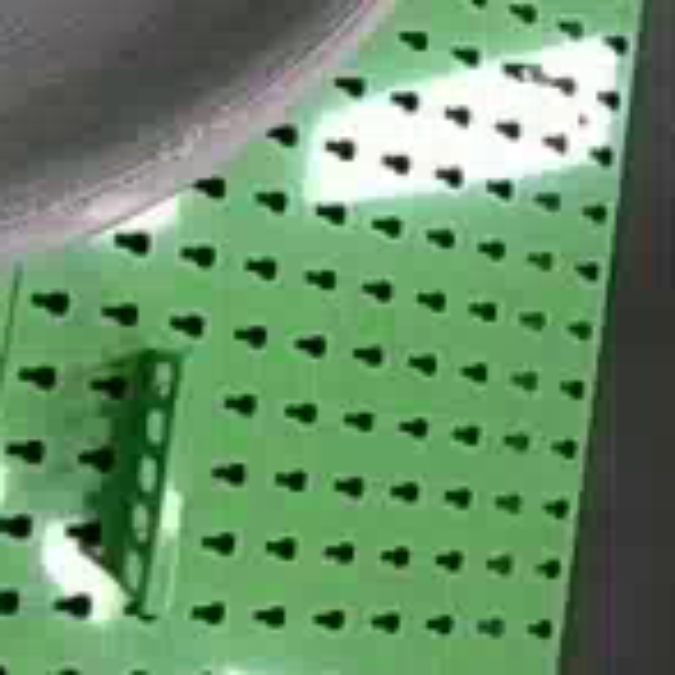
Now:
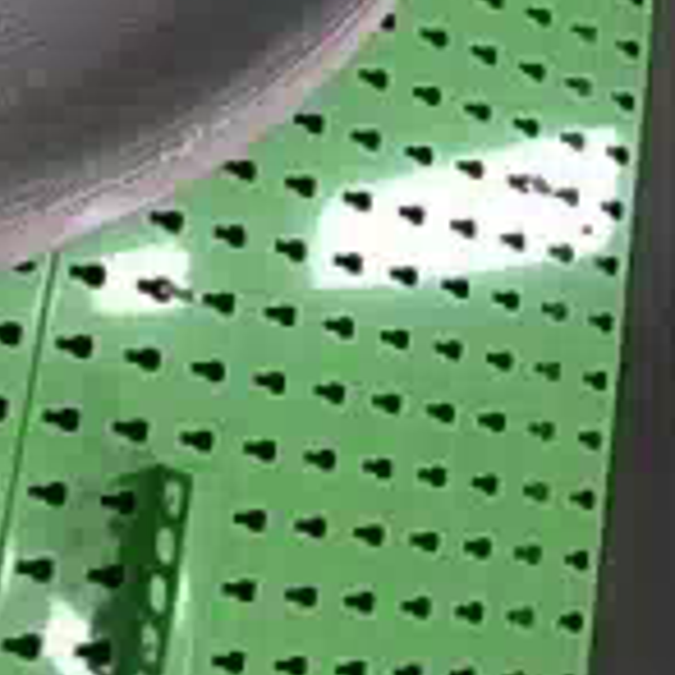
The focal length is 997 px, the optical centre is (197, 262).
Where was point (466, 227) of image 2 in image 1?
[460, 115]
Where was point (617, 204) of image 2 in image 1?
[614, 94]
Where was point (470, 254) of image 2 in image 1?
[465, 144]
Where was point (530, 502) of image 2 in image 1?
[519, 391]
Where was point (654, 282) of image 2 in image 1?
[652, 171]
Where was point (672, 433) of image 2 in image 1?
[662, 329]
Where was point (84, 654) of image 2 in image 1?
[75, 534]
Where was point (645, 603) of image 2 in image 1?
[630, 494]
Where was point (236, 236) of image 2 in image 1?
hidden
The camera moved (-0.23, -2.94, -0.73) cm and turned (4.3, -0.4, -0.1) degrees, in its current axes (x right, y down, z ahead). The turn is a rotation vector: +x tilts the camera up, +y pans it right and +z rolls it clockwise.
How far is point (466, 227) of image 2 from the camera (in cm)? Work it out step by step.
In image 1: (460, 115)
Lens distortion: small
Corrected for the turn = (460, 115) rotated by (-4.3, 0.4, 0.1) degrees = (465, 191)
Disparity in y = 191 - 227 = -36 px
Pixels from centre = 191 - 262 = -71 px
Depth = (focal length * move down - pixels from centre * move ahead) / disparity = (997 * (-2.94) - (-71) * (-0.73)) / (-36) = (-2931.18 - 51.83) / (-36) = -2983.01 / (-36) = 82.9 cm
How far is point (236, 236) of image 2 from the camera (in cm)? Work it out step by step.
In image 1: hidden, so can't triangulate
Estimated depth: about 74.8 cm
